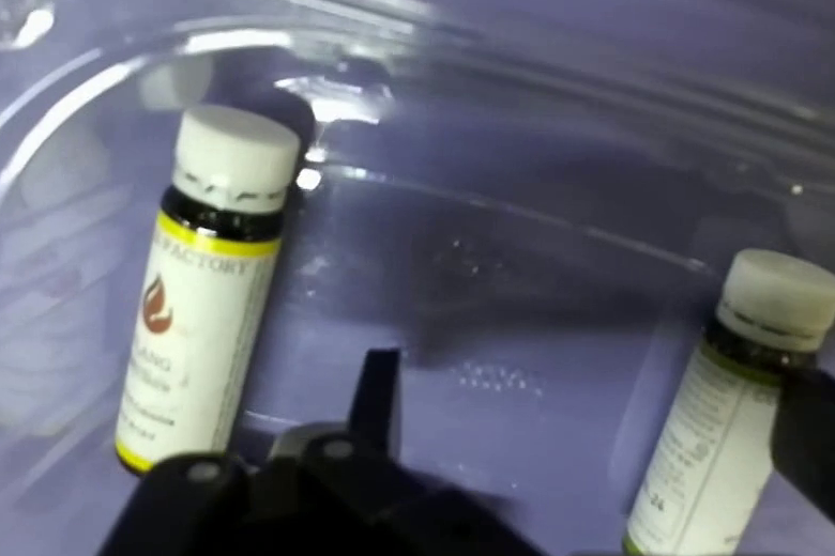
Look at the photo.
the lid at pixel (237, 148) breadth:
2.2cm
